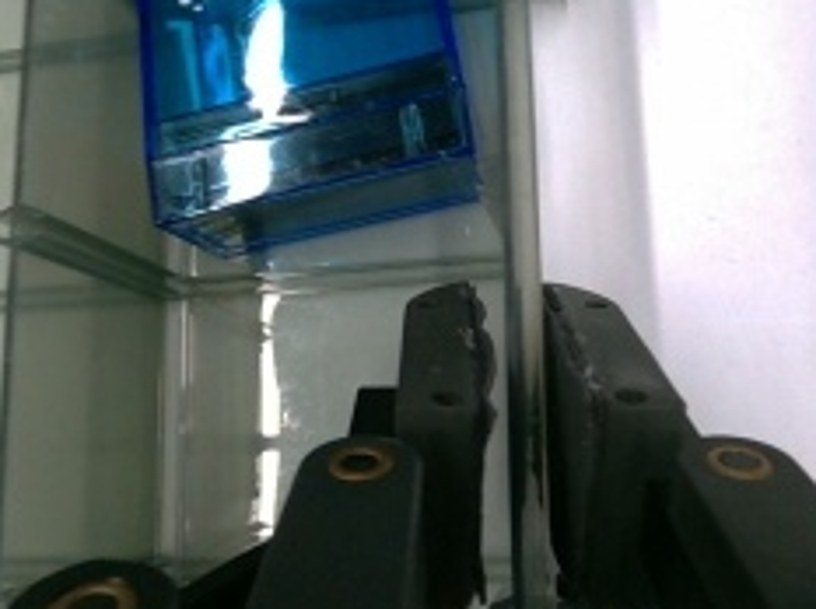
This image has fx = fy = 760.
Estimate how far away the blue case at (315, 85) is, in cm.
11.8
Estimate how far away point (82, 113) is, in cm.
11.4
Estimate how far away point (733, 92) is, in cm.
12.4
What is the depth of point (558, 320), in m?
0.092
